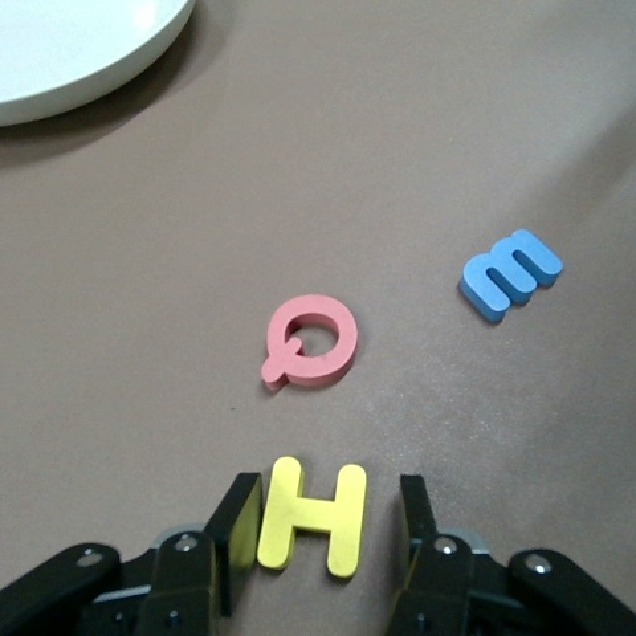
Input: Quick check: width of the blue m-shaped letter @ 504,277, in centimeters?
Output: Just about 2.4cm.
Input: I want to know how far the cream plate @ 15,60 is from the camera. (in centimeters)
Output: That's 25.7cm.
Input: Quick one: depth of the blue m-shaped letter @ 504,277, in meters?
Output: About 0.191m.
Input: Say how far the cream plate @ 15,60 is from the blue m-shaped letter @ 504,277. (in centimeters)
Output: Looks like 26.4cm.
